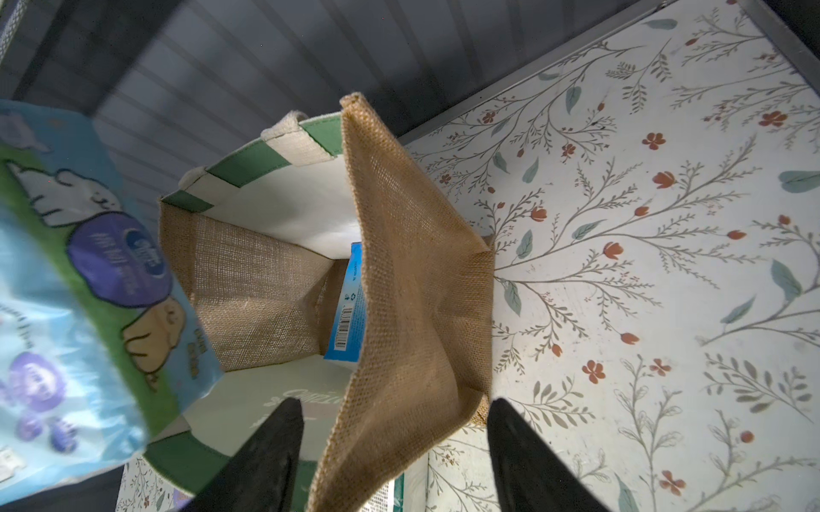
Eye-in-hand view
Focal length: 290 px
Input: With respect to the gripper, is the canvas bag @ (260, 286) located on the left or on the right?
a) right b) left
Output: b)
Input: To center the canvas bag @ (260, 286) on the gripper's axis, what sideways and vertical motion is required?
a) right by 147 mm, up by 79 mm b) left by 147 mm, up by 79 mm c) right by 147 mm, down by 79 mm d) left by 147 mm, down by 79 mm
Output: d)
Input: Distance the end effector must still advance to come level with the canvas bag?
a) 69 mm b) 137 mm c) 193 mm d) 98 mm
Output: c)
